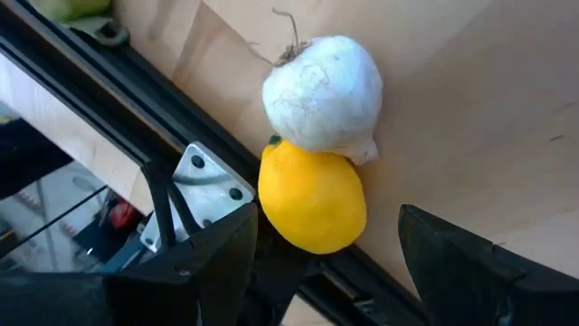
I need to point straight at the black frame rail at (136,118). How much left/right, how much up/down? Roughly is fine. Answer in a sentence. For a straight-on approach to the black frame rail at (136,118), shift the end effector 12 cm left and 2 cm up.
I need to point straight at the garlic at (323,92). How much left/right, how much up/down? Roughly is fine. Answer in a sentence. For a straight-on approach to the garlic at (323,92), shift the end effector 0 cm right and 4 cm up.
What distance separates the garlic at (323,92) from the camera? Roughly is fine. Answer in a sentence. The scene depth at the garlic at (323,92) is 10 cm.
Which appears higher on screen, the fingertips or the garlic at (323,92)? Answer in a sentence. The garlic at (323,92) is higher in the picture.
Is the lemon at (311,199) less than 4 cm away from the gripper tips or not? yes
